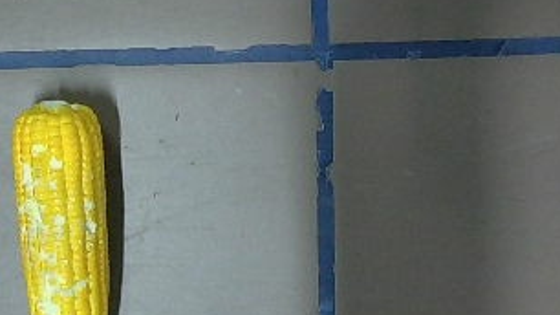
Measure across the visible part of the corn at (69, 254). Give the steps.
Actual size ≈ 4.7 cm
Endpoints: (21, 258), (107, 252)
Size in the image = √((107 − 21)² + (258 − 252)²) = 86 px
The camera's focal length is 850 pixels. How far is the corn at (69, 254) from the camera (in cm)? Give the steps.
Depth = focal length × actual size ÷ size in the image = 850 × 4.7 ÷ 86 = 46.5 cm
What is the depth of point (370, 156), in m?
0.495
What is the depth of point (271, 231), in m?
0.503
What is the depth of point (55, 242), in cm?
46.0
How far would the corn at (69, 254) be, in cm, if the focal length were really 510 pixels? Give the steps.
Depth = focal length × actual size ÷ size in the image = 510 × 4.7 ÷ 86 = 27.9 cm
